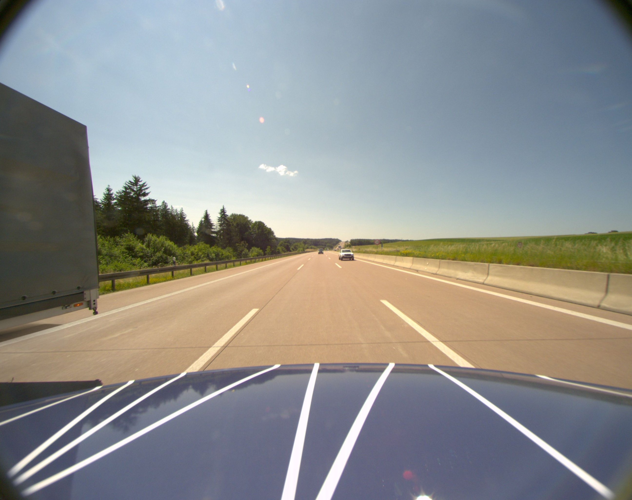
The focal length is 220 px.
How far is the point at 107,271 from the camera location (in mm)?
3221

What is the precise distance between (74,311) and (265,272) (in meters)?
14.3

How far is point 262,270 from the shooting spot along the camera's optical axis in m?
18.9

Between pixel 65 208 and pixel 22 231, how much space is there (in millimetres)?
554

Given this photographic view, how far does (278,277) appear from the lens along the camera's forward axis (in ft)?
44.7

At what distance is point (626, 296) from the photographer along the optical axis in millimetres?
4710

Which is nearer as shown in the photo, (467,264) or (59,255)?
(59,255)

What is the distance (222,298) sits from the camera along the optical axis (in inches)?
319

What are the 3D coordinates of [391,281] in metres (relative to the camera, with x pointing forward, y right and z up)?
(10.83, 3.61, -1.42)

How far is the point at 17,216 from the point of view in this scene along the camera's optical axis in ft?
7.46

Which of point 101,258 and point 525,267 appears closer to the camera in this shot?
point 101,258

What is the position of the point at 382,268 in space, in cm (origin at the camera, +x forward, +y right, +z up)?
(1742, 514, -128)

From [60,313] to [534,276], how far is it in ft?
34.4

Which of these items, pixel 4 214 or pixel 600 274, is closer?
pixel 4 214

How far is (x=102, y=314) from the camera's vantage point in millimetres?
3148

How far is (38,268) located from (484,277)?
38.0 ft

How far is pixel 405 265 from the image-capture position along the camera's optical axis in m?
16.9

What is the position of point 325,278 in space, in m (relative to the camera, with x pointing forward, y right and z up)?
(12.70, 0.49, -1.47)

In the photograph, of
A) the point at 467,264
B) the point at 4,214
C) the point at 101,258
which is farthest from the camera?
the point at 467,264

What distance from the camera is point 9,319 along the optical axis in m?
2.21

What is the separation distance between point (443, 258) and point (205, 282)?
13383 mm

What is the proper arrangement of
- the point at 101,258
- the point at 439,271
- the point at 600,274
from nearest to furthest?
the point at 101,258 → the point at 600,274 → the point at 439,271

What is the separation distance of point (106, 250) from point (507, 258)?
461 inches
